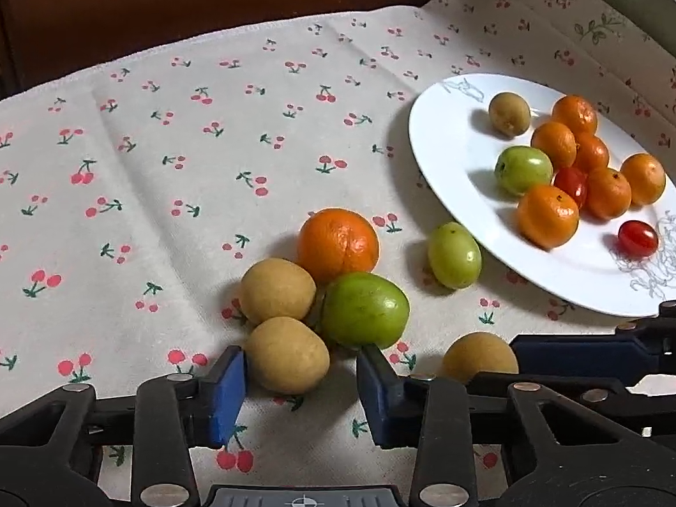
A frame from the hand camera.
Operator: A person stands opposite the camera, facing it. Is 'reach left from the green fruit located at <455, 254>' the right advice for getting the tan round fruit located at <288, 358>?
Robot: No
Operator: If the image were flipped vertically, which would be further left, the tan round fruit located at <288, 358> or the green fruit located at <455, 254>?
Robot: The tan round fruit
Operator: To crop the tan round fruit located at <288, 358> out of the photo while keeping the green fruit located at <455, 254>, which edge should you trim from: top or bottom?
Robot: Bottom
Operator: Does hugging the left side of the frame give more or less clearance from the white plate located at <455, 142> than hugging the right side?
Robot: More
